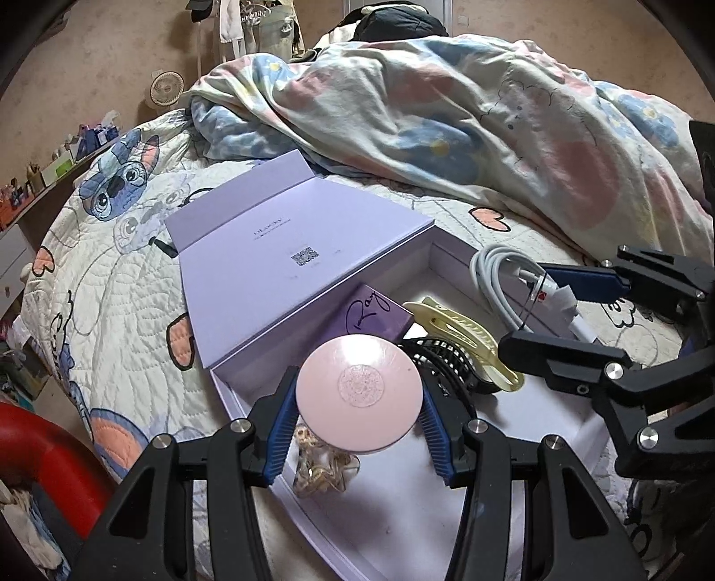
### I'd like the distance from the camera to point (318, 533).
11 cm

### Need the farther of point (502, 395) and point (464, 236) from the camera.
point (464, 236)

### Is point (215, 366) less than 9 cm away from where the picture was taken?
nope

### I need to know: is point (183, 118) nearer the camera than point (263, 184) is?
nope

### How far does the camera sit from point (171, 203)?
37 cm

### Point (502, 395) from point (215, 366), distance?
22 cm

